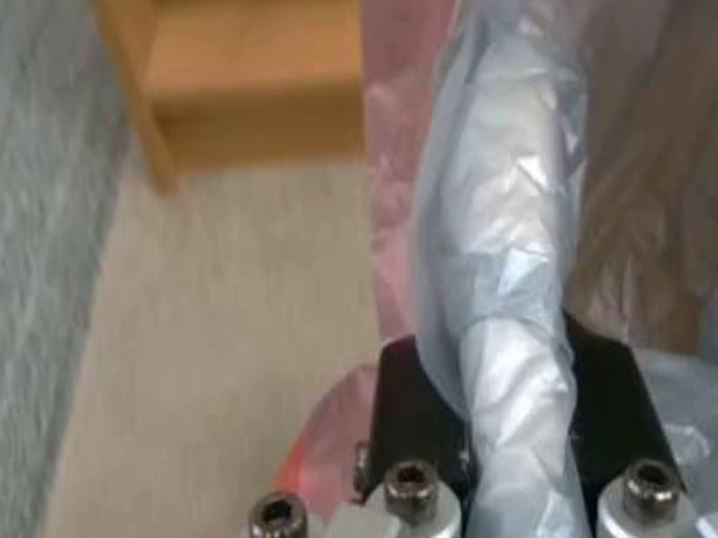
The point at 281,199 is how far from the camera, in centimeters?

49.8

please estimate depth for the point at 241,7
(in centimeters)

51.1

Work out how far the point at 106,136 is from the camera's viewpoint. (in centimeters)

55.2

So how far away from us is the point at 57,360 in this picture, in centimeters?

45.1

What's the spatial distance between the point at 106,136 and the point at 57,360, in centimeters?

15.8

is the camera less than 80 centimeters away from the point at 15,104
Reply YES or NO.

YES

